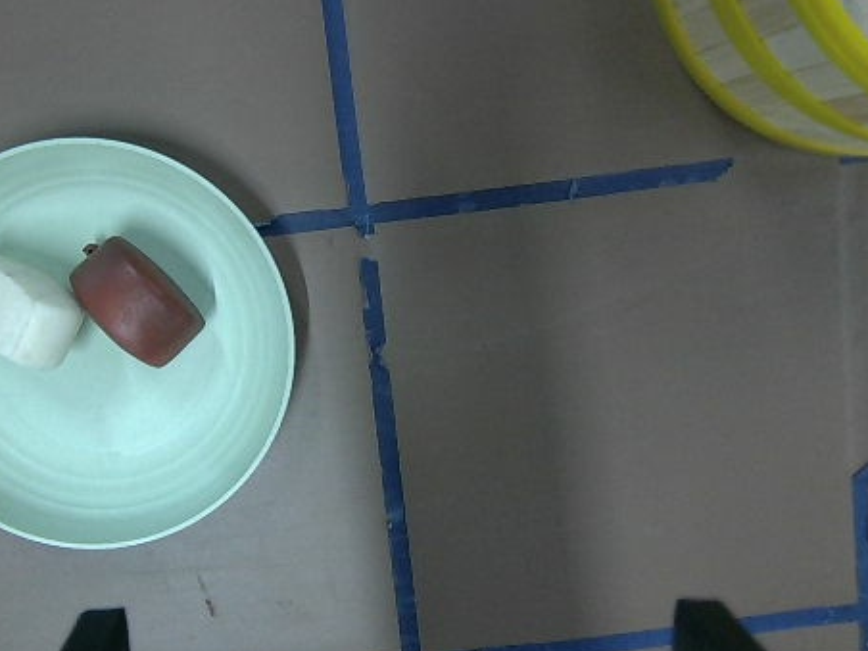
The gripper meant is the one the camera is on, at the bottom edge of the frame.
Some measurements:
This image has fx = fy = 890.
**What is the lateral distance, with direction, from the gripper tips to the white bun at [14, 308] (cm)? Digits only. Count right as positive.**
-15.6

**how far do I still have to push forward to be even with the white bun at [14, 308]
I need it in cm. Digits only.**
24.9

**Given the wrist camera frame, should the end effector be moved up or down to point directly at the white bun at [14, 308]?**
up

